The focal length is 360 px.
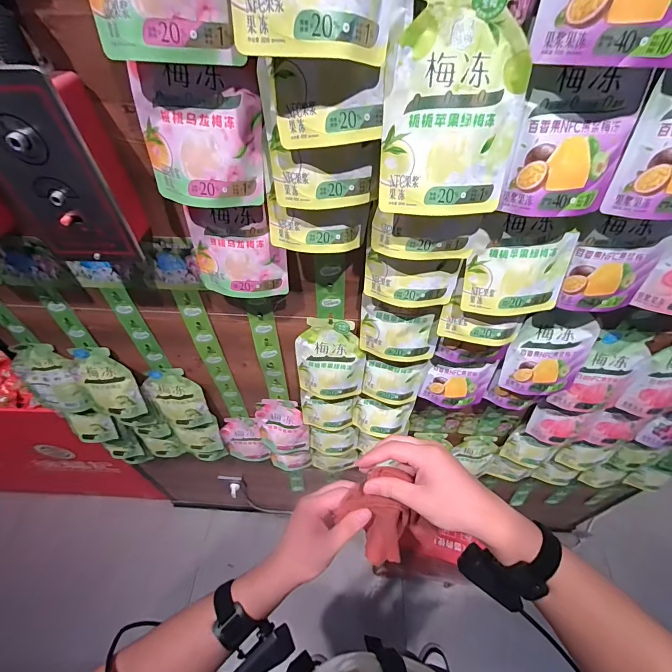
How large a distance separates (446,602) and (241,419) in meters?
1.05

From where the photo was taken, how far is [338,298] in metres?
0.59

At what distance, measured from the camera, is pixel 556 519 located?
1.21m

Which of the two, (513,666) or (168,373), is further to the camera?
(513,666)

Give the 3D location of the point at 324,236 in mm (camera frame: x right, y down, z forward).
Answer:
(-15, -123, 452)

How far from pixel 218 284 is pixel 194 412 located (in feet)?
1.46

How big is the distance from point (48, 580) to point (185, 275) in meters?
1.81

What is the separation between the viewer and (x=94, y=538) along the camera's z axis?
5.243 feet

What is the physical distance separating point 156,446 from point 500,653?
1348 millimetres

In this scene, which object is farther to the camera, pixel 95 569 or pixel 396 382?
pixel 95 569

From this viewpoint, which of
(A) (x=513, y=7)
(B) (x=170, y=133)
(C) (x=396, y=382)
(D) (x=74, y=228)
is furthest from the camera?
(C) (x=396, y=382)

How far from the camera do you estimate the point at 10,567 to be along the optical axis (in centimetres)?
164.5

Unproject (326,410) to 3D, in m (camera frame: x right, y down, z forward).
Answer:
(-0.021, 0.165, 0.803)

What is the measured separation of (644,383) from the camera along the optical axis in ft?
2.16

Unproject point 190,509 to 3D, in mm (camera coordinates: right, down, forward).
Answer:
(-636, 758, 1597)

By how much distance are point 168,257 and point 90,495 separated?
160.4 centimetres

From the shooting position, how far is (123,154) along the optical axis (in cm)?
43.0

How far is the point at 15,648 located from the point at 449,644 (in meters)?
1.74

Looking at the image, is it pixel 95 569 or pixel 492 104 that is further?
pixel 95 569

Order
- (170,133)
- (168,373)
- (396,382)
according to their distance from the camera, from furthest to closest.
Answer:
(168,373), (396,382), (170,133)

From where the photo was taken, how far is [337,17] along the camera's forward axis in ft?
0.92

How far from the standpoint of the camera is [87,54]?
0.36m

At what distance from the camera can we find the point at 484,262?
0.47m
